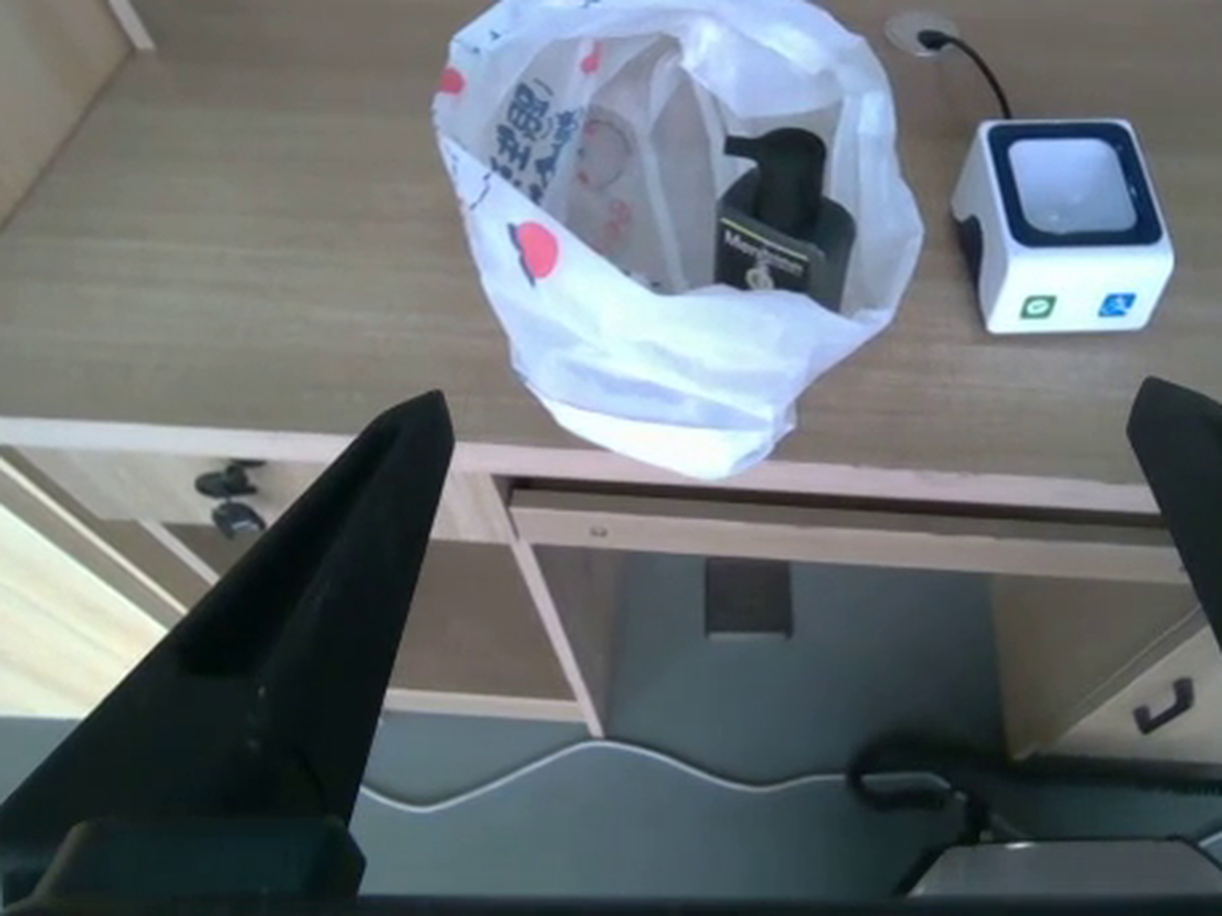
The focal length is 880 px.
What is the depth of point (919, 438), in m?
0.463
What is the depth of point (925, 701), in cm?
109.7
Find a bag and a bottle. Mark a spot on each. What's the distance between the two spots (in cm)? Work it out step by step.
Bag: pixel (618, 65), depth ≈ 58.0 cm
Bottle: pixel (786, 227), depth ≈ 40.5 cm
Offset across the image ≈ 18.1 cm
Depth offset = 58.0 − 40.5 = 17.5 cm
Straight-line distance = √(offset across the image² + depth offset²) = √(18.1² + 17.5²) = 25.2 cm
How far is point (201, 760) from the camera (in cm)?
7.1
